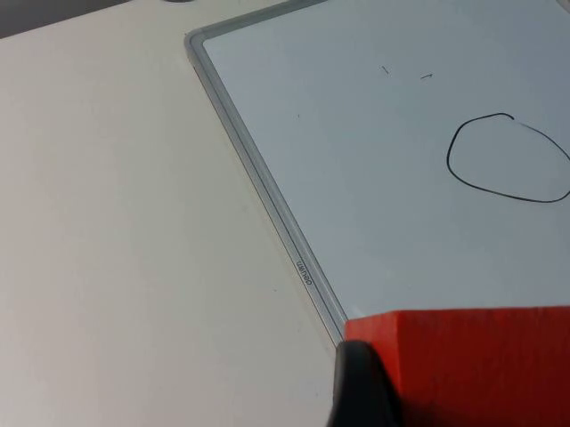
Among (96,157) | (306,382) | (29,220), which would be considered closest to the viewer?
(306,382)

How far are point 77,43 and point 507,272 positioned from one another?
46.5 centimetres

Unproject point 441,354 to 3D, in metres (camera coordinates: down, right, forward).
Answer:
(0.024, 0.028, 0.099)

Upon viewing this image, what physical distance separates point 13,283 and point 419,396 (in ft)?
1.342

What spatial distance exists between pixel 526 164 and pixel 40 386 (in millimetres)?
423

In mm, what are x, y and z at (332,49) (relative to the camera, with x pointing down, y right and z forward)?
(-174, 45, 547)

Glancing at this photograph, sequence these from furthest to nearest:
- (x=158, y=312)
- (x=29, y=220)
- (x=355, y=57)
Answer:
(x=355, y=57) > (x=29, y=220) > (x=158, y=312)

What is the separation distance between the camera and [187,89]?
0.529 meters

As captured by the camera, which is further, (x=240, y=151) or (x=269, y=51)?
(x=269, y=51)

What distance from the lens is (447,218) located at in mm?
448

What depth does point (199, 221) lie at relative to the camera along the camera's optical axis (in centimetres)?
45.5

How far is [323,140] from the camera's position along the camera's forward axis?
1.609 ft

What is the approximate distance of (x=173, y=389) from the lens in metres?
0.388

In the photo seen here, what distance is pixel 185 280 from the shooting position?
1.407ft

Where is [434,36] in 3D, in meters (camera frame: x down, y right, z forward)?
(-0.188, 0.147, 0.553)

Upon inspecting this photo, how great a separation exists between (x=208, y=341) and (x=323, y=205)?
145 mm

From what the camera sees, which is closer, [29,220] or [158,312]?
[158,312]

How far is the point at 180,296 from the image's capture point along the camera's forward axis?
1.386ft

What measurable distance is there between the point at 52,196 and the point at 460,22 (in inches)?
16.86

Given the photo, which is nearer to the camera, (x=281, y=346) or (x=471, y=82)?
(x=281, y=346)

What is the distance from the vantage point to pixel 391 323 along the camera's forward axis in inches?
4.08

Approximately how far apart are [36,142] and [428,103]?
360 mm

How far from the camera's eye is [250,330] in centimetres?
40.8
